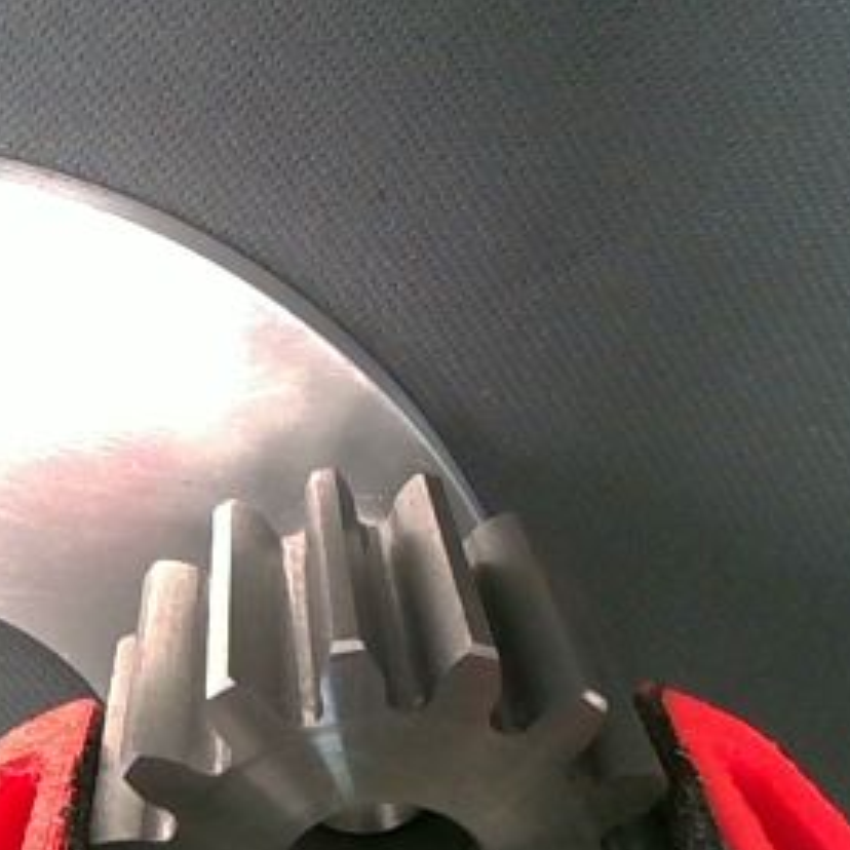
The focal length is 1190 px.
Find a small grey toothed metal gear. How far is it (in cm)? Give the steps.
Pixel: (374, 793)
Edge pixels: (92, 820), (635, 723)
Size in pixels = sqrt((635 - 92)**2 + (820 - 723)**2) = 552 px
Physical size ~ 3.9 cm
Depth = focal length * physical size / size in pixels = 1190 * 3.9 / 552 = 8.4 cm
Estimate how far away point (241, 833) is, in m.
0.08
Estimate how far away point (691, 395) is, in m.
0.11
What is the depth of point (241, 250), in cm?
11.0
